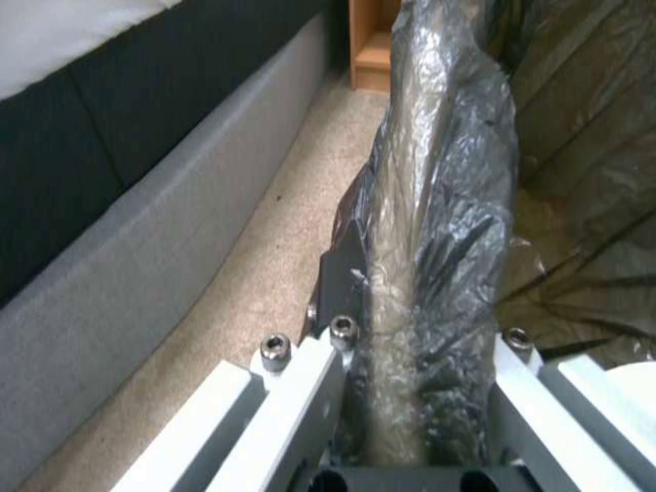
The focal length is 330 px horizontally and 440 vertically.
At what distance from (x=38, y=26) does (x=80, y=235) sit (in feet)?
0.549

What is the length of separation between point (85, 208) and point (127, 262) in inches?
2.70

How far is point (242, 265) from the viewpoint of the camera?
56.5 centimetres

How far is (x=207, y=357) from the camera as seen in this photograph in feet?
1.533

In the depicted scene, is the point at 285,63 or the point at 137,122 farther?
the point at 285,63

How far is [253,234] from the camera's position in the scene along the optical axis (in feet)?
2.004

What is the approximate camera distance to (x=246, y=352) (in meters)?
0.464

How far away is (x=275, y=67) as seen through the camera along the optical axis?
0.650 meters

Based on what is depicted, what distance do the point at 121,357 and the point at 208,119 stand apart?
0.951 ft

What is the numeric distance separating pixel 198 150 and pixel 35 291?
0.773 ft

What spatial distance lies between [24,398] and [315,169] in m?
0.537

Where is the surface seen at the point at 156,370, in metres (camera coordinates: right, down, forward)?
(-0.245, 0.130, 0.465)

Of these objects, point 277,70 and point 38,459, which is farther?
point 277,70

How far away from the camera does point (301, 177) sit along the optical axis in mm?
705

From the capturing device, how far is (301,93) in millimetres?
778

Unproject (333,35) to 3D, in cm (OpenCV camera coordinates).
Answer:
(1.5, -45.9, 93.1)

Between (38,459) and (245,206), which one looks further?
(245,206)

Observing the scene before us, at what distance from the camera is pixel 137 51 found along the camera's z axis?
0.388 metres

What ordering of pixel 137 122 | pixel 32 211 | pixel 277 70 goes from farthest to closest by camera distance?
pixel 277 70 → pixel 137 122 → pixel 32 211

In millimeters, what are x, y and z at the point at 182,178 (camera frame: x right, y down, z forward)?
(-206, -75, 461)

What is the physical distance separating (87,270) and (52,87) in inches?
5.91

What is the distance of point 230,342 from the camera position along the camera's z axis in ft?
1.564

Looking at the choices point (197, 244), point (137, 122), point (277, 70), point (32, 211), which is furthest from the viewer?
point (277, 70)
